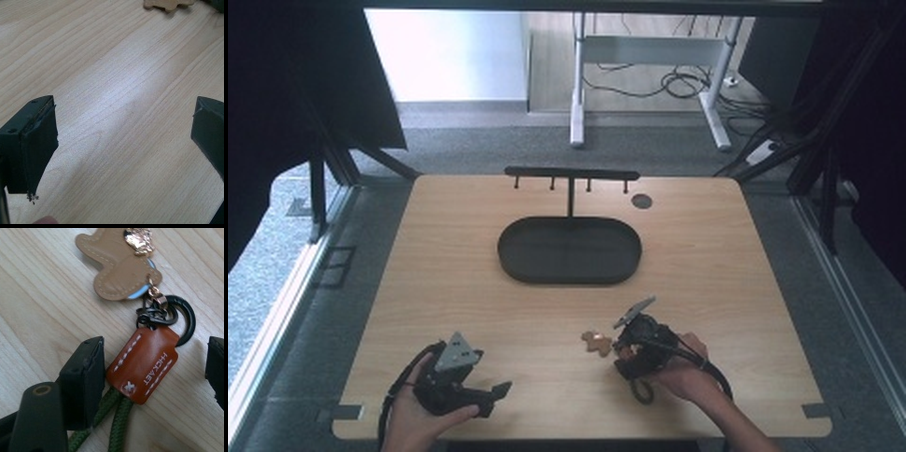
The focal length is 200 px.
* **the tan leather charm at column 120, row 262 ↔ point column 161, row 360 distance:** 0.056m
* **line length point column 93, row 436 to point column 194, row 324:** 0.081m
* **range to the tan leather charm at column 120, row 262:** 0.107m
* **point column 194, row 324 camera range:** 0.106m
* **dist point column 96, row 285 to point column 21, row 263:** 0.047m
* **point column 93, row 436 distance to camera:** 0.109m
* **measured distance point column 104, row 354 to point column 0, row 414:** 0.064m
